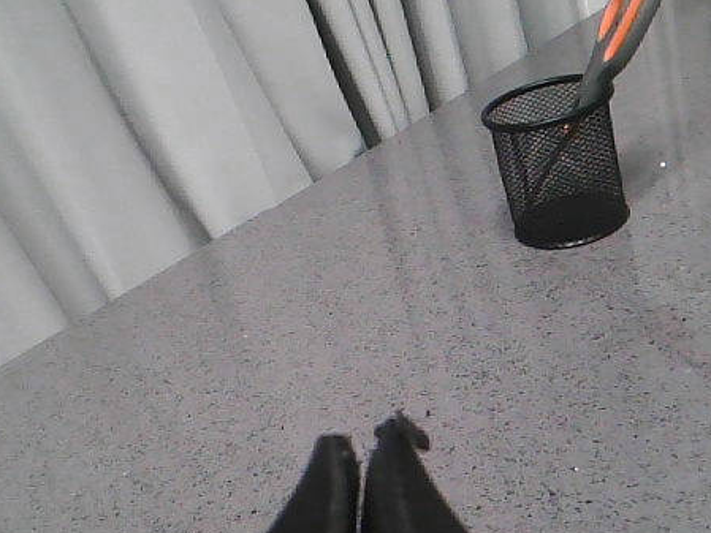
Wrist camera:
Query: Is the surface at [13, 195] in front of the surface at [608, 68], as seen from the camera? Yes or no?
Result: No
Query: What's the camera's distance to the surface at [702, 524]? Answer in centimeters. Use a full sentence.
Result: The z-distance from the camera to the surface at [702, 524] is 31.8 centimetres.
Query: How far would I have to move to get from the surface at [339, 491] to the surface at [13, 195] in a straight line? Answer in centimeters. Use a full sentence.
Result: Between the surface at [339, 491] and the surface at [13, 195], the distance is 63.5 centimetres.
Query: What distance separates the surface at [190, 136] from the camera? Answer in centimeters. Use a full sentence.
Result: The surface at [190, 136] has a depth from the camera of 73.0 centimetres.
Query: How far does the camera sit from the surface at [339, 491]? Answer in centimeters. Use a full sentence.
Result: The camera sees the surface at [339, 491] at a depth of 9.3 centimetres.
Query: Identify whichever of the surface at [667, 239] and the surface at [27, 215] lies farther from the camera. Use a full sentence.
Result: Between the surface at [667, 239] and the surface at [27, 215], the object deeper in the scene is the surface at [27, 215].
